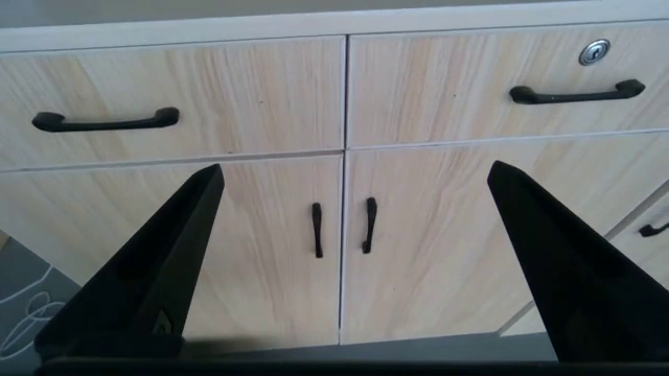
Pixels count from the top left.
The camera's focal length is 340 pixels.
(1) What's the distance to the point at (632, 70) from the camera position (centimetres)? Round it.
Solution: Roughly 36 centimeters.
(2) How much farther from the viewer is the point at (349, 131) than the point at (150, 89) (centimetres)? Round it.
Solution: by 8 centimeters
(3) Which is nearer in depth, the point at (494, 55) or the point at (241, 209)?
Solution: The point at (494, 55) is closest.
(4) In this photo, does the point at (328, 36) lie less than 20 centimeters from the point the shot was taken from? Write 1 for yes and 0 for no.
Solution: 0
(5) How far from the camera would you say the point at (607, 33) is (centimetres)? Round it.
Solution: It's 32 centimeters away.
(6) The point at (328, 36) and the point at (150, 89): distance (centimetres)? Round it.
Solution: About 17 centimeters, straight-line.
